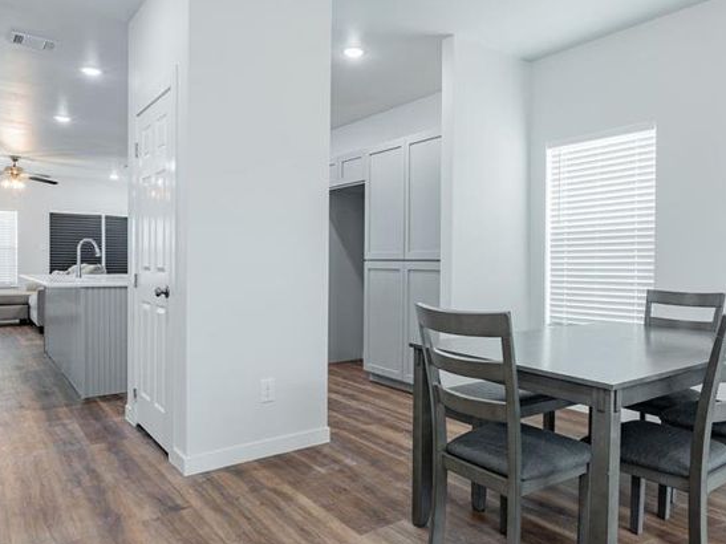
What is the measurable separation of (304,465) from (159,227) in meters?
1.60

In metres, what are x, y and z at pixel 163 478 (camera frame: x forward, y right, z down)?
(2.96, -1.01, 1.05)

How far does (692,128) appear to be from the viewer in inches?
137

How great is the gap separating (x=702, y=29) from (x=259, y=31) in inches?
107

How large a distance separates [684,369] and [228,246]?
2251mm

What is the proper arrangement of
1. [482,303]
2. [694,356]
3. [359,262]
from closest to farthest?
[694,356]
[482,303]
[359,262]

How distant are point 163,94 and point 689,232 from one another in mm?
3324

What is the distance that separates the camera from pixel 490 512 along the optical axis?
2503 millimetres

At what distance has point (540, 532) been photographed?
2.32m

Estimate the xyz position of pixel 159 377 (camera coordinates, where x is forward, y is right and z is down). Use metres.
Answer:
(3.37, -1.17, 0.61)

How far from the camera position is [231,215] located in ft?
10.2

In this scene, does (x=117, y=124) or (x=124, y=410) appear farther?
(x=117, y=124)

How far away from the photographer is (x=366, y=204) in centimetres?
539

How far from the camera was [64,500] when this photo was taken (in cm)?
271

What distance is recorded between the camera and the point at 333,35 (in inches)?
163

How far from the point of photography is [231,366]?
313cm

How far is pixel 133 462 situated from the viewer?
3.20 m

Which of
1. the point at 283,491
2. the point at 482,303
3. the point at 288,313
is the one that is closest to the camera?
the point at 283,491

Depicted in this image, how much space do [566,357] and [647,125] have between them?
244cm

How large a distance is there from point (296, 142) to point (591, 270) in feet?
7.75

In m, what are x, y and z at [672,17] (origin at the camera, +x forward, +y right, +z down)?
(3.56, 2.02, -1.66)

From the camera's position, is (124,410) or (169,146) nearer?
(169,146)

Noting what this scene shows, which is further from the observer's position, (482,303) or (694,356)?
(482,303)
